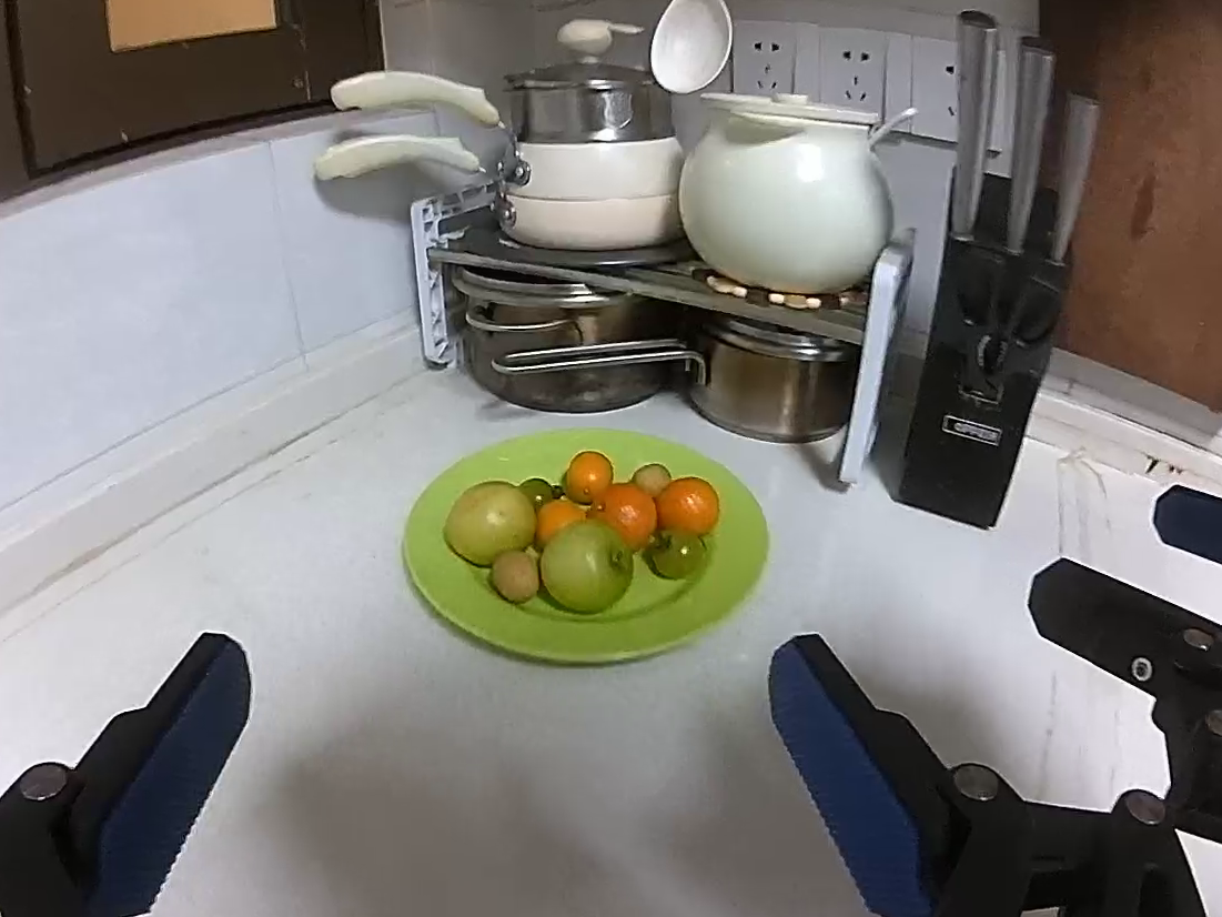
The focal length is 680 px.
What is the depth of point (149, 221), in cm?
41.3
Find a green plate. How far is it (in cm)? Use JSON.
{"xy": [656, 617], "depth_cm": 35.0}
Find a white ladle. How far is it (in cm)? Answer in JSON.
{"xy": [693, 36], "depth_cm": 45.1}
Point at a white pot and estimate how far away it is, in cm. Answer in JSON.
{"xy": [785, 201], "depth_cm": 38.3}
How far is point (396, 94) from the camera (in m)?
0.458
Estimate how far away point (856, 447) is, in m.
0.419
